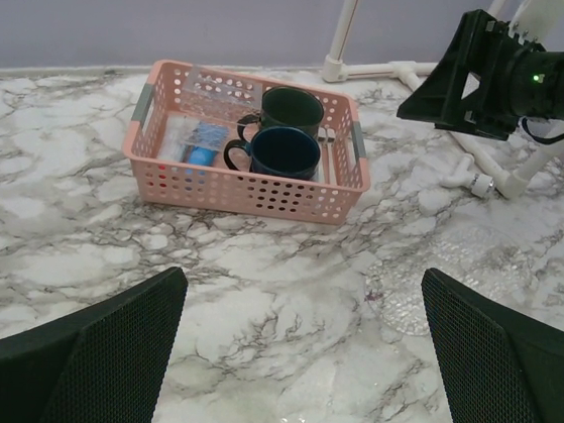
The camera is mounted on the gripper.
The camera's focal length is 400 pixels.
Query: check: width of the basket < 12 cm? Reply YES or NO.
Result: NO
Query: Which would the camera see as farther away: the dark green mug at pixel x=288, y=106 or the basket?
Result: dark green mug
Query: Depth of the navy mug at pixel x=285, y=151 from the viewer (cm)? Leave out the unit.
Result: 53.9
